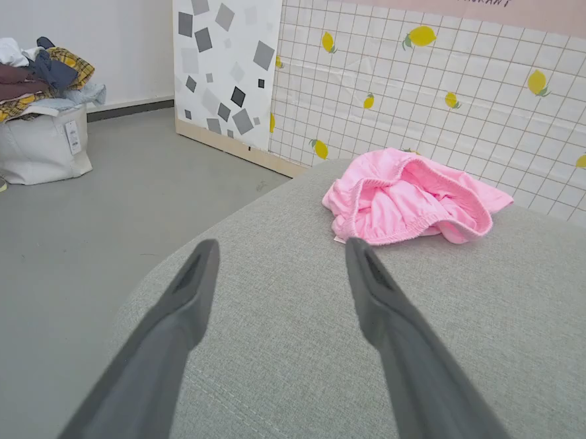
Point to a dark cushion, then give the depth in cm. Can't see any dark cushion
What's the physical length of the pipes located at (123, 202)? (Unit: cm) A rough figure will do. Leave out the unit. Not in this picture
